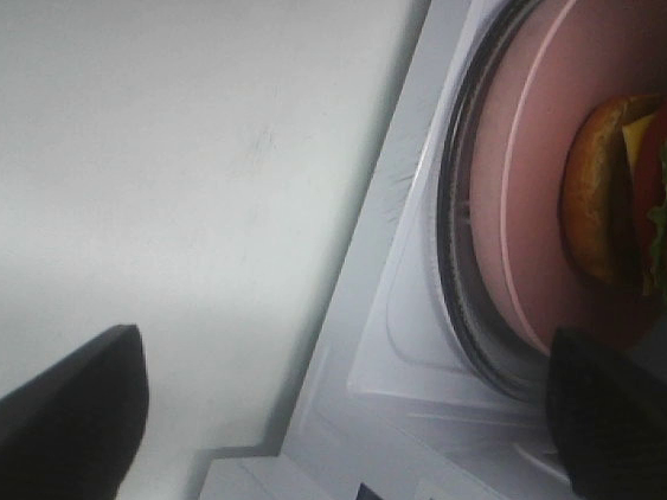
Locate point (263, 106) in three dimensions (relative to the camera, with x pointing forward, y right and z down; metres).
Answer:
(0.264, -0.031, -0.065)

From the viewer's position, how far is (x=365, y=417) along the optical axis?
0.798 ft

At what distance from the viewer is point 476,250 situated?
0.856 feet

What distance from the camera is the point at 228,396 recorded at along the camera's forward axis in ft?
0.931

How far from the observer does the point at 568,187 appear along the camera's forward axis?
0.975 ft

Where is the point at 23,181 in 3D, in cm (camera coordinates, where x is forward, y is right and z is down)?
(21.3, -11.0, -2.4)

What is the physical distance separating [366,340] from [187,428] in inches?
3.57

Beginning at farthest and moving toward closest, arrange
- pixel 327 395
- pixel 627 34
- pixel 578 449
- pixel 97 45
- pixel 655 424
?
1. pixel 627 34
2. pixel 327 395
3. pixel 97 45
4. pixel 578 449
5. pixel 655 424

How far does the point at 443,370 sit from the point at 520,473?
0.234 feet

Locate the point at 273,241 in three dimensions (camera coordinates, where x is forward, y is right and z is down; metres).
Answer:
(0.281, -0.029, -0.004)

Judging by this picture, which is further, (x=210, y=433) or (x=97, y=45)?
(x=210, y=433)

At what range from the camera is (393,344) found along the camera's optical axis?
0.887ft

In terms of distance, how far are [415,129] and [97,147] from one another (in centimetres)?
13.4

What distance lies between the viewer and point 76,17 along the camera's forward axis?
21.2 centimetres

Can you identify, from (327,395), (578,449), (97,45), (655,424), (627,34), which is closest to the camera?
(655,424)

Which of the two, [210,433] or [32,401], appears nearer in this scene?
[32,401]

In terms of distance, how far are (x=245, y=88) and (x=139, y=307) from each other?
0.103 metres

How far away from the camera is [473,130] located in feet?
0.837

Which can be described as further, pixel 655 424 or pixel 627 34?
pixel 627 34

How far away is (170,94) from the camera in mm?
238

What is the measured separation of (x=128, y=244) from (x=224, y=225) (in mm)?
42

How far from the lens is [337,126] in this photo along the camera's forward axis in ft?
0.951

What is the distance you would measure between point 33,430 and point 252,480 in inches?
7.12
